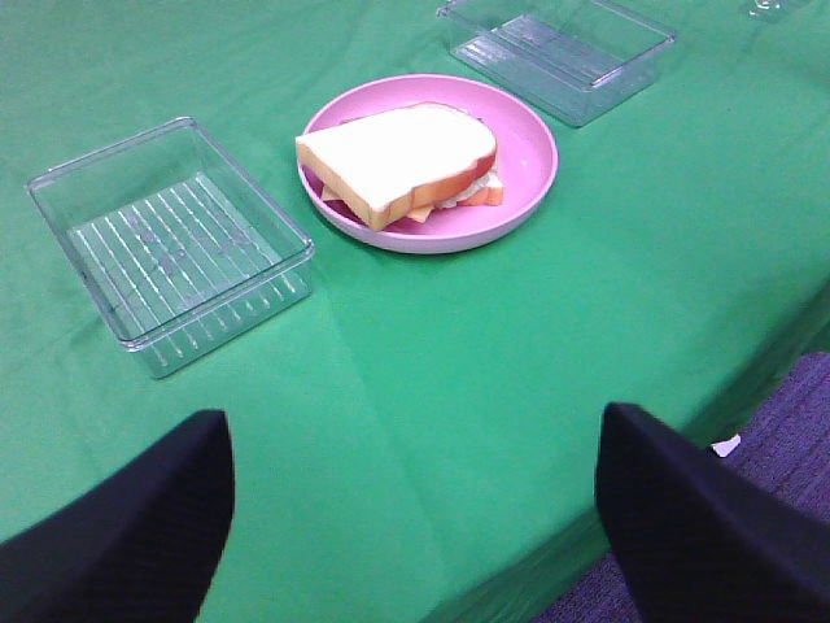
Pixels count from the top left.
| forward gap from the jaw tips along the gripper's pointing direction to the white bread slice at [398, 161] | 38.6 centimeters |
